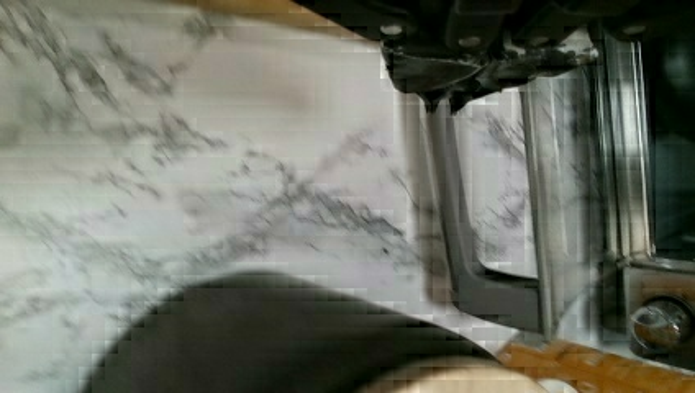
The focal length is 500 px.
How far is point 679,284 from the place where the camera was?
14.90 inches

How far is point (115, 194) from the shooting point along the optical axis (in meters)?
0.236

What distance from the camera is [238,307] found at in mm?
233

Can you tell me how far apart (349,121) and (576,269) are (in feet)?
0.834

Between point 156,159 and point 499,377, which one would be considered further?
point 156,159

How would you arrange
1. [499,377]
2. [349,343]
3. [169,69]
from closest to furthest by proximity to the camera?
1. [499,377]
2. [349,343]
3. [169,69]

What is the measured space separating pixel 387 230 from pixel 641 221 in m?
0.220

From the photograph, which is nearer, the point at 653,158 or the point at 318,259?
the point at 318,259

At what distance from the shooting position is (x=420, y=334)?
17.9 centimetres

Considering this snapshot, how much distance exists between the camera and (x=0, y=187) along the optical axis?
21.2 centimetres

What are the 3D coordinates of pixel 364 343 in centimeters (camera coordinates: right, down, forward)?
(0.3, 5.4, 17.9)

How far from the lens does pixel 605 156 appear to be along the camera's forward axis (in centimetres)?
41.5

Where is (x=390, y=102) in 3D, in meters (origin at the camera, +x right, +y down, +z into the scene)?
(0.023, -0.057, 0.324)

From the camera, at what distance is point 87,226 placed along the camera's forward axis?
0.230 m

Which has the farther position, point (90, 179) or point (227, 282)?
point (227, 282)

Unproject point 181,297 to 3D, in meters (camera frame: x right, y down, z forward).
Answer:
(-0.086, 0.053, 0.252)

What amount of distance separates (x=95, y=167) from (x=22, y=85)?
4.5 cm

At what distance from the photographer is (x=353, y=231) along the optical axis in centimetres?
30.8

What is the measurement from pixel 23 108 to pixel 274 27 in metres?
0.128

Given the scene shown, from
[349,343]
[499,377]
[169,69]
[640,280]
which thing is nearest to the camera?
[499,377]

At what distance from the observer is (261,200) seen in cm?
27.5

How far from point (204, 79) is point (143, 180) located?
0.059 metres

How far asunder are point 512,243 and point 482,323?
6.5cm
